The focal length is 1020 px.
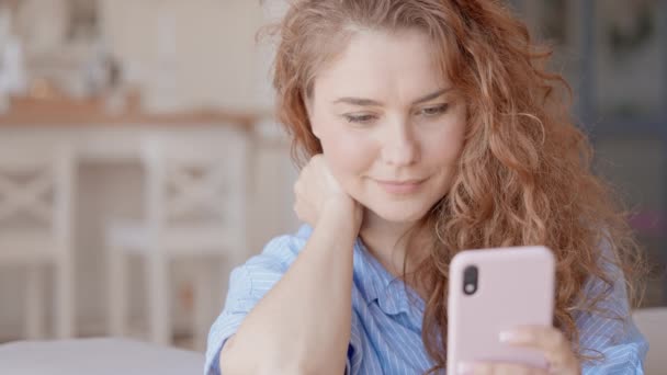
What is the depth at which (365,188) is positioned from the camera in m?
1.20

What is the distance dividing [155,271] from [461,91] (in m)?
2.74

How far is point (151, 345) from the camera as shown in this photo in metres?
1.52

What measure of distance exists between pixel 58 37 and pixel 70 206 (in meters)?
1.86

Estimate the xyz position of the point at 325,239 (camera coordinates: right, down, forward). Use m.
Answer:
(-0.01, 0.06, 1.19)

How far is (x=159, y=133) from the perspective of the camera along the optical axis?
153 inches

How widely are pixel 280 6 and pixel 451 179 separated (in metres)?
1.04

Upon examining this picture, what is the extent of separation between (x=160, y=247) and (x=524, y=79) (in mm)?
2644

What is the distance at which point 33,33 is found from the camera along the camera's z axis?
532 cm

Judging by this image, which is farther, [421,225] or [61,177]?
[61,177]

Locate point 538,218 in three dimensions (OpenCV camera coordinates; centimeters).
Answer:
(24, 4, 122)

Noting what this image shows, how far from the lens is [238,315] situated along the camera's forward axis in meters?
1.21

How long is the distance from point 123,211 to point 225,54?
187 cm

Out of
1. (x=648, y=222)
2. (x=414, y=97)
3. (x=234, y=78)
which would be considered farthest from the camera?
(x=234, y=78)

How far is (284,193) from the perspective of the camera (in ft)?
18.2

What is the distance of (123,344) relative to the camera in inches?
59.3

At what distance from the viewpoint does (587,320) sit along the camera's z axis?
124 cm

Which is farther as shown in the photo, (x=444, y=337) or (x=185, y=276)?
(x=185, y=276)

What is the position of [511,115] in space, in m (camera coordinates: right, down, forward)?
(0.21, -0.09, 1.23)

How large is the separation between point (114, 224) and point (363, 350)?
9.38 ft

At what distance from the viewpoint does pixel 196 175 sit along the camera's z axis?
4.64 m

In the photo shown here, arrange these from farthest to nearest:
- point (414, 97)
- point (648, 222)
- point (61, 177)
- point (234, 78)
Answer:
point (234, 78)
point (648, 222)
point (61, 177)
point (414, 97)

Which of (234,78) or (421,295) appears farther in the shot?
(234,78)
